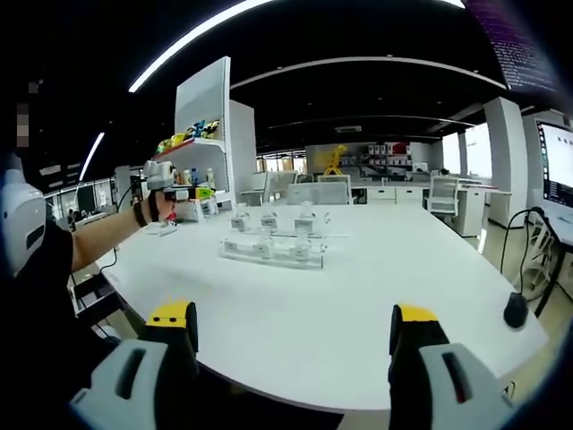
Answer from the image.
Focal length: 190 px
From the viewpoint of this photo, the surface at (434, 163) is 4.69 meters away.
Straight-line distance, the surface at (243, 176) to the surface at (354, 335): 3.48 meters.
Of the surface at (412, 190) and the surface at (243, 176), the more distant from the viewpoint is the surface at (243, 176).
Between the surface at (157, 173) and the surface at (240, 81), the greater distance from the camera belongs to the surface at (240, 81).
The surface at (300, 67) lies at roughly 2.34 meters from the camera.
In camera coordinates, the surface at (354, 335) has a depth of 0.24 meters.
